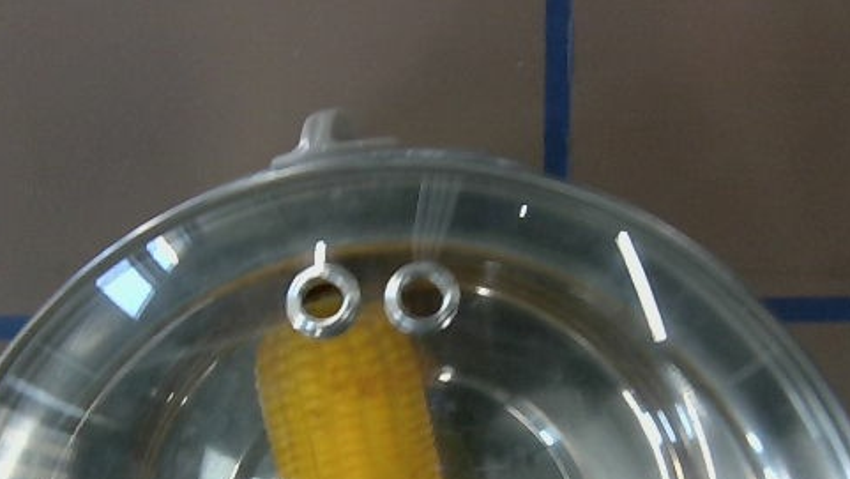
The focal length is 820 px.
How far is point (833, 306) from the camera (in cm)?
32.5
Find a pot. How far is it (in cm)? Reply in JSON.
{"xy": [375, 347], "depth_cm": 24.4}
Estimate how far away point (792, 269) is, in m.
0.325
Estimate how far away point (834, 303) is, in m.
0.325
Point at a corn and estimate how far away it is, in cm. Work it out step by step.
Position in the image: (343, 403)
Edge pixels: (275, 462), (431, 431)
Span in pixels = √((431 − 275)² + (462 − 431)²) = 159 px
Actual span ≈ 4.9 cm
Distance = focal length × actual span ÷ span in pixels = 820 × 4.9 ÷ 159 = 25.3 cm
